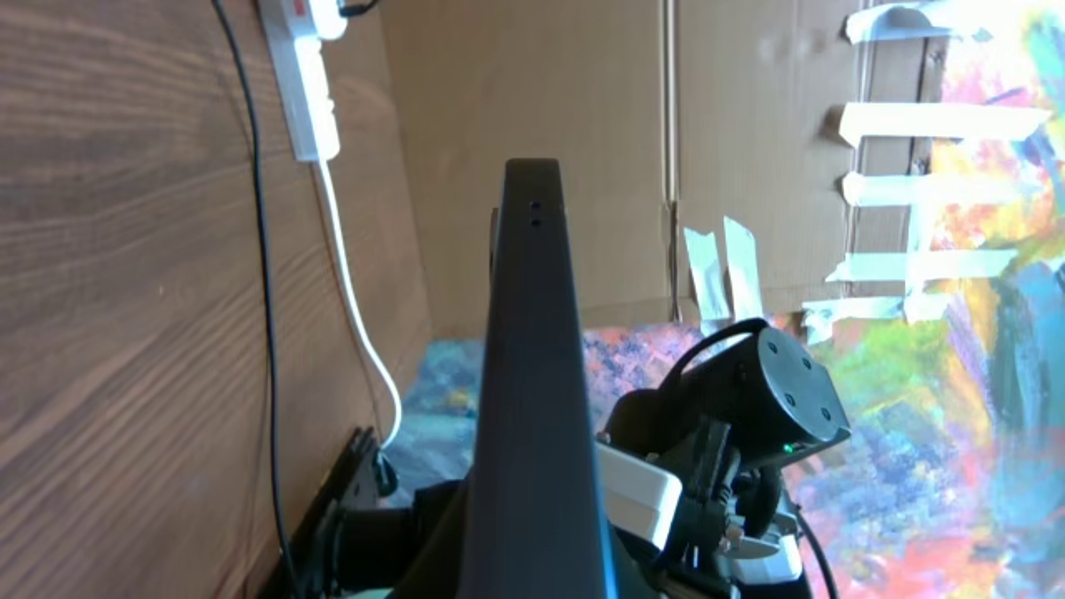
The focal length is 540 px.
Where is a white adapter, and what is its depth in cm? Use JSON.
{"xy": [317, 25], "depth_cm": 44.4}
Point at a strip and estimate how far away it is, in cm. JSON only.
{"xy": [952, 263], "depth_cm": 96.4}
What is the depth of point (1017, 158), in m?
0.91
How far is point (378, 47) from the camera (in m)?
0.79
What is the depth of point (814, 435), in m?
0.23
